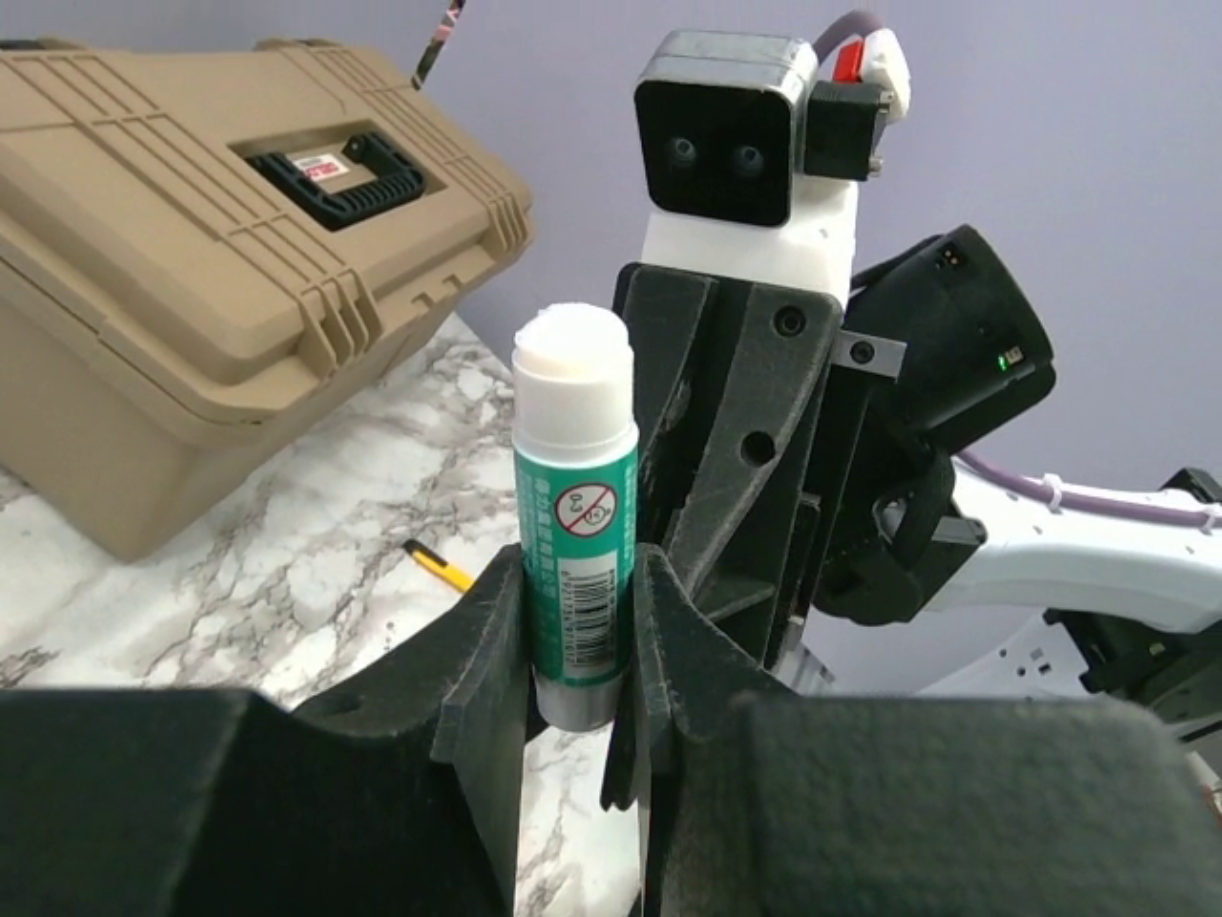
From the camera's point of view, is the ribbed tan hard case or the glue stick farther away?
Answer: The ribbed tan hard case
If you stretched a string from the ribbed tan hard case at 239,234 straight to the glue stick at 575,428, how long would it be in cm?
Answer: 37 centimetres
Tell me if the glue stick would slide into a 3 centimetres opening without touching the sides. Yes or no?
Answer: Yes
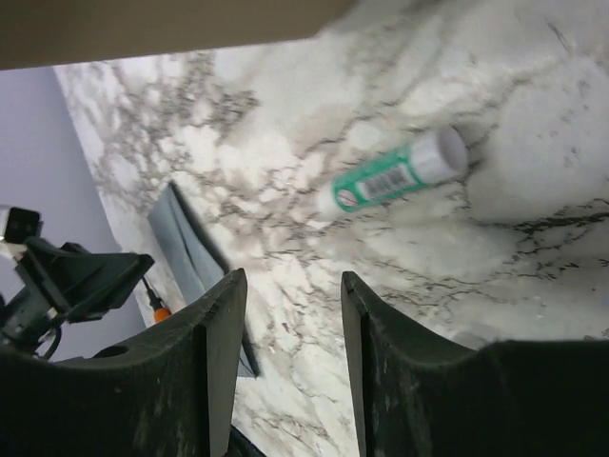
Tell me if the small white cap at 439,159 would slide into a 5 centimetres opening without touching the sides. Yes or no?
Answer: Yes
